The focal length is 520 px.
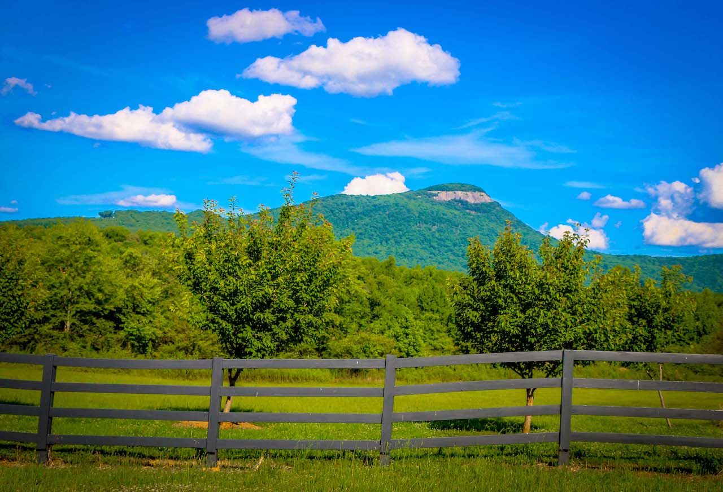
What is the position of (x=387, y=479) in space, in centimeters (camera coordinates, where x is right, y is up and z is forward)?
(35, -316, 702)

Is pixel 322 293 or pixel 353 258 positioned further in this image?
pixel 353 258

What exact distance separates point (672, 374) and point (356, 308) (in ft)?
132

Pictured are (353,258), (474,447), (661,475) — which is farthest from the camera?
(353,258)

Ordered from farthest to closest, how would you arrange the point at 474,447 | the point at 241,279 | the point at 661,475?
the point at 241,279
the point at 474,447
the point at 661,475

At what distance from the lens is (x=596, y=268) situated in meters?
20.7

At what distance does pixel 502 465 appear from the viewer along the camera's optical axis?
790cm

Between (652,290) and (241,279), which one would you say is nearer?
(241,279)

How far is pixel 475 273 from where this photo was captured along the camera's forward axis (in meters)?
20.5

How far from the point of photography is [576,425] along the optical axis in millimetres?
23016

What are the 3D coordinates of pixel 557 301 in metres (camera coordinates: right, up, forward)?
(7.18, -2.04, 19.06)

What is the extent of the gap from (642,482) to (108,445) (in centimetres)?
826

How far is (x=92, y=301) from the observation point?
57875 millimetres

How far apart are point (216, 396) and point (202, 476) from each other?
1206 millimetres

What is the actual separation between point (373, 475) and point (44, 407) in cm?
546

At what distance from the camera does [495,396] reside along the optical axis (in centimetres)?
5172

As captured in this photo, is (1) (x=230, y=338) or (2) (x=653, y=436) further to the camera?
(1) (x=230, y=338)

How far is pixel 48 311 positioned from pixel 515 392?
5238 cm

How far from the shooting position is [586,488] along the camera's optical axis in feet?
22.4

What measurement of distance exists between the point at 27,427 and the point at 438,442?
1196cm

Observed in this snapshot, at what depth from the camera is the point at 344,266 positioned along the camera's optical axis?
20.4m

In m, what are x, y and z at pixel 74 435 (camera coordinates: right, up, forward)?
(-4.56, -3.01, 8.27)

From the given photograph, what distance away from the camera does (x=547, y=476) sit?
730 centimetres
